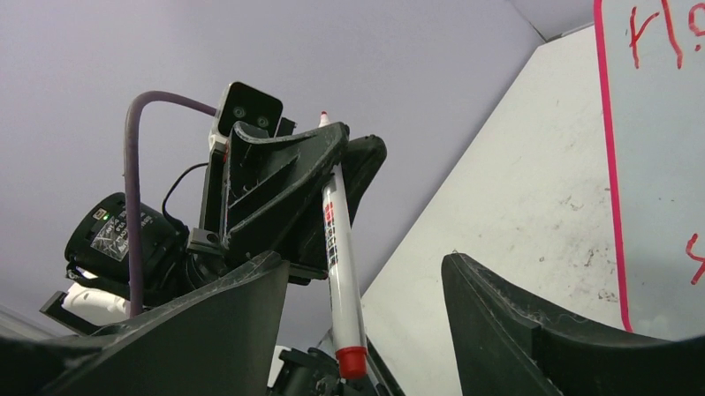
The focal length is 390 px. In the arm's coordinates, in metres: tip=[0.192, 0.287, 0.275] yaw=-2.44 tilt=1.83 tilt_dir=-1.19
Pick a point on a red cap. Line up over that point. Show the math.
Red cap: pixel (352, 354)
Spot straight below the gripper: (364, 257)
Offset right in the picture ≈ -0.011 m
Offset up in the picture ≈ -0.038 m
Picture right, in the arm's axes = (cos(yaw), sin(yaw)) = (cos(-2.44), sin(-2.44)) = (-0.764, -0.645)
Picture up, in the arm's axes = (-sin(yaw), cos(yaw)) = (0.645, -0.764)
Move = offset right · picture right + offset up · picture up = -0.011 · (-0.764, -0.645) + (-0.038) · (0.645, -0.764) = (-0.016, 0.036) m
Goal = tip + move = (0.192, 0.287) + (-0.016, 0.036) = (0.176, 0.323) m
Length of the move = √((-0.016)² + 0.036²) = 0.039 m
Lined up before the move (within 0.02 m)? 0.039 ≥ 0.02, so no
